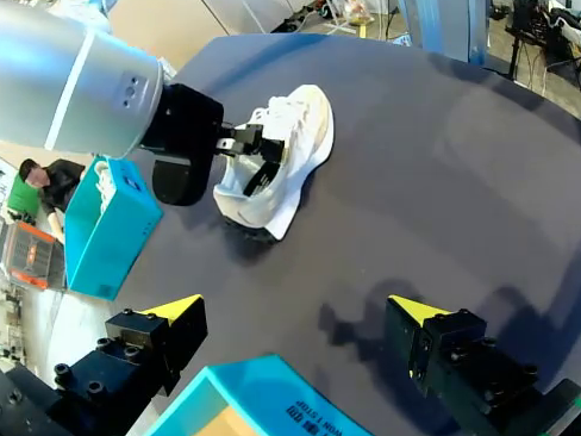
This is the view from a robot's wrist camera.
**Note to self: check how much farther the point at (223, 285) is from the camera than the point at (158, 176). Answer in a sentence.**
Along the optical axis, the point at (223, 285) lies beyond the point at (158, 176) by 16.2 cm.

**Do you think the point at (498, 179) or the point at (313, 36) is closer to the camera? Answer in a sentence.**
The point at (498, 179) and the point at (313, 36) differ in depth, and the closer of them is the point at (498, 179).

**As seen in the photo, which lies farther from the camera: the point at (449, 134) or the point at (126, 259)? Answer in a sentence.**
Comparing the point at (126, 259) and the point at (449, 134), the more distant object is the point at (126, 259).

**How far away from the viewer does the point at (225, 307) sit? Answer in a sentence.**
The distance from the camera to the point at (225, 307) comes out to 38.7 cm.

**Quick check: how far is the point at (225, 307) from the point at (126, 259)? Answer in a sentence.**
As the crow flies, the point at (225, 307) to the point at (126, 259) is 32.5 cm.

